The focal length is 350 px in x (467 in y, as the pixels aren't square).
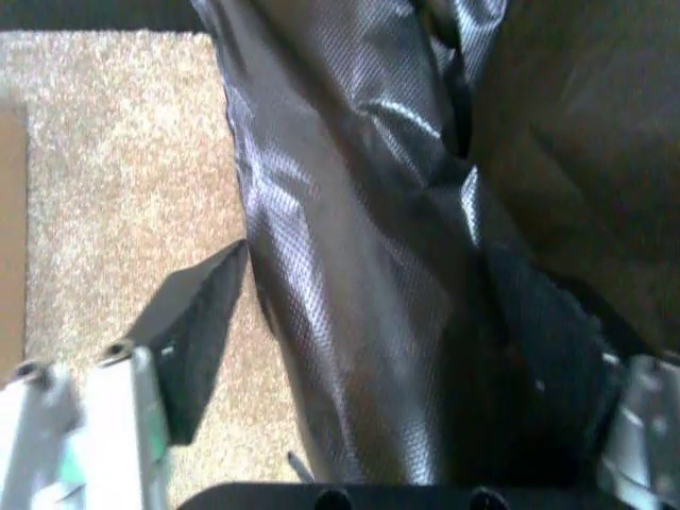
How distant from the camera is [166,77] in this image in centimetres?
37.0

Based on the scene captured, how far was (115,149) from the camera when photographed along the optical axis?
345 millimetres

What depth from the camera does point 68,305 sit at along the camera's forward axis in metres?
0.311

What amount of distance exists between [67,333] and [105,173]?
119 millimetres

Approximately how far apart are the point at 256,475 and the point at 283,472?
0.96 inches

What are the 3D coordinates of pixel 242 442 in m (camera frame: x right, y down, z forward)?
(-0.089, 0.129, 0.319)

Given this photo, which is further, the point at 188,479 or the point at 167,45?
the point at 167,45

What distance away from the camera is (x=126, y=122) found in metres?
0.352

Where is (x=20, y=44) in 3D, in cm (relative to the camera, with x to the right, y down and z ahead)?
(-31.5, -15.8, 33.8)

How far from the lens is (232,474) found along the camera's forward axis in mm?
313

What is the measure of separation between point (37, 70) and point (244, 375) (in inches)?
12.06

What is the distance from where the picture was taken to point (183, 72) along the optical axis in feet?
1.232

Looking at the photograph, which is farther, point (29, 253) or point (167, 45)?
point (167, 45)

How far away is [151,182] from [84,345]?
131 mm

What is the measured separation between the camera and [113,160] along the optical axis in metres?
0.344

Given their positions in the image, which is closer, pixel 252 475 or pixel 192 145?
pixel 252 475

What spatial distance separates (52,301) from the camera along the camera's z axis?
0.308 m
